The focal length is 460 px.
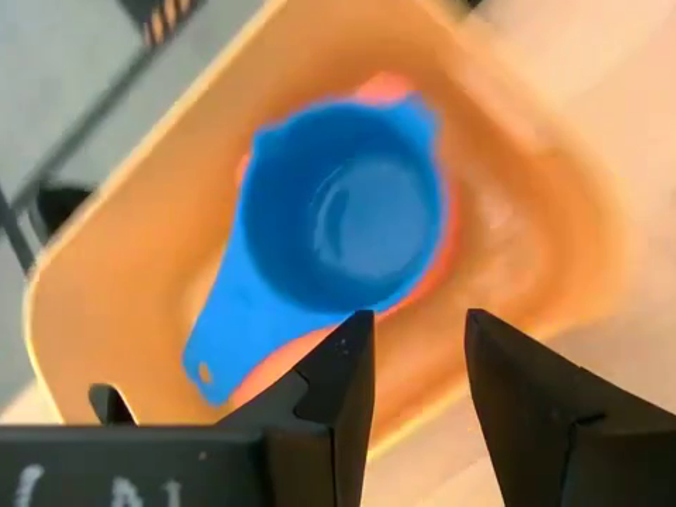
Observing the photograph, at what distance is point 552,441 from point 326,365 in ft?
0.12

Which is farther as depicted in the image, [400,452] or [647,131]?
[400,452]

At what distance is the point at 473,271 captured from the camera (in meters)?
0.19

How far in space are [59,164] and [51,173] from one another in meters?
0.05

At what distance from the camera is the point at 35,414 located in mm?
296

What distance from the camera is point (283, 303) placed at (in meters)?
0.16

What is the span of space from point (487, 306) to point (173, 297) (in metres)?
0.15

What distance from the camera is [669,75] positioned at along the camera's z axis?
0.17m

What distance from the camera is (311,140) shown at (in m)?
0.17

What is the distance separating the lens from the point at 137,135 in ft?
4.74

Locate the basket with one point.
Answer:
(111, 282)

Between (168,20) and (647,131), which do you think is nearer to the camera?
(647,131)

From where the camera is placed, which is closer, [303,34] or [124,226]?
[303,34]

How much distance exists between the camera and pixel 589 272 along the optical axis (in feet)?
0.57

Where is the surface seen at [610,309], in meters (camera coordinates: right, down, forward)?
(0.108, 0.022, 0.170)

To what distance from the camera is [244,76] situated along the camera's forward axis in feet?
0.54

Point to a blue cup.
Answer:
(335, 218)

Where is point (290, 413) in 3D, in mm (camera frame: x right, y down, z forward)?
(-6, 21, 62)

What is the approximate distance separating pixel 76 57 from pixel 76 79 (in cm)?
7.9

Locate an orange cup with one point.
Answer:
(445, 258)
